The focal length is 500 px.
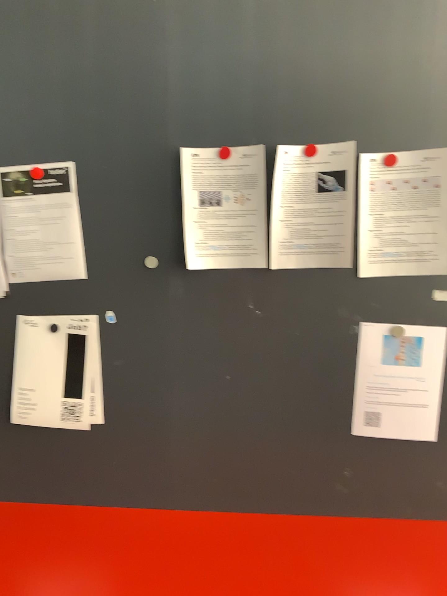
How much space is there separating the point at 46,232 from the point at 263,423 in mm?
753

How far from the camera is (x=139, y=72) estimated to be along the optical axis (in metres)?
1.22

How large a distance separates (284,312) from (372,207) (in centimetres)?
34

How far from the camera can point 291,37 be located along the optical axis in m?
1.18

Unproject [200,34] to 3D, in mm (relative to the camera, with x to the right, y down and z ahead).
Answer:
(-54, -616, 1195)

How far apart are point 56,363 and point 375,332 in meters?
0.84

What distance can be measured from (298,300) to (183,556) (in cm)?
67

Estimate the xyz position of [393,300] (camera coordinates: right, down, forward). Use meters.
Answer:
(0.43, 0.02, 1.25)

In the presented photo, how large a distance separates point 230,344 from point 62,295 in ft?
1.51

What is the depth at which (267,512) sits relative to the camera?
52.6 inches

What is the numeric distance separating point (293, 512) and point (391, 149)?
0.97 meters

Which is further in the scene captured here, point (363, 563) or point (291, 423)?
point (291, 423)

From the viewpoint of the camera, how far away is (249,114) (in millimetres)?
1212

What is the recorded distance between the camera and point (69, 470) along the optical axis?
137 centimetres

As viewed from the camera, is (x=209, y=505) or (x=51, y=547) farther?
(x=209, y=505)

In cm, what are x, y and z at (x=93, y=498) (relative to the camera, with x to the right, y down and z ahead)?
(-36, 57, 137)

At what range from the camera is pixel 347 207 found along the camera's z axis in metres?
1.19

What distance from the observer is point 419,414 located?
128 cm

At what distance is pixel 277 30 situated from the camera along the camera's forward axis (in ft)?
3.88

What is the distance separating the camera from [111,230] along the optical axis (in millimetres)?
1275

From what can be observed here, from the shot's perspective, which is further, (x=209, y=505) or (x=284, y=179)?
(x=209, y=505)
